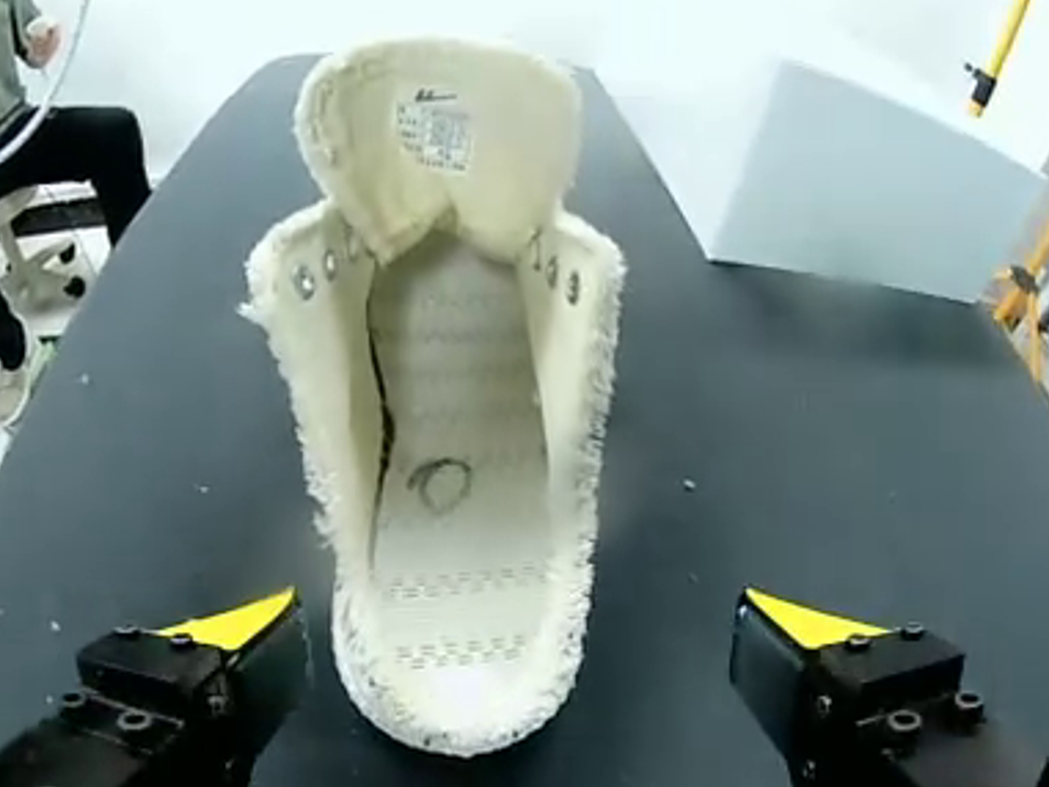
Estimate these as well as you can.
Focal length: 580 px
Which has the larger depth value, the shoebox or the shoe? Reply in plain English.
The shoebox sits farther back.
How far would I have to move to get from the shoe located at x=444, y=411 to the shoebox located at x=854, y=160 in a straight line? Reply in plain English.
Close to 287 millimeters.
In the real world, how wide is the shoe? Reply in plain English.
About 85 millimeters, judging by the image.
